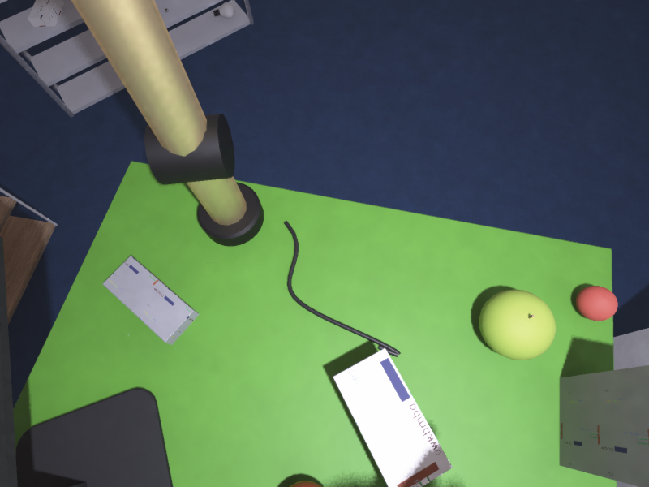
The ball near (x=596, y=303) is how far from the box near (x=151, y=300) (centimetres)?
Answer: 55 centimetres.
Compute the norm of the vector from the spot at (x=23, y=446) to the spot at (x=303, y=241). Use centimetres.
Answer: 42 centimetres.
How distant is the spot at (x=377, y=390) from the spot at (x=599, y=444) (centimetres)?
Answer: 22 centimetres.
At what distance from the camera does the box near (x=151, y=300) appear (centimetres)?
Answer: 53 centimetres.
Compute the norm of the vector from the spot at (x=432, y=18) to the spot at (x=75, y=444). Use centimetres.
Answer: 177 centimetres.
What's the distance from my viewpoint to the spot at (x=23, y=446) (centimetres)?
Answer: 48 centimetres.
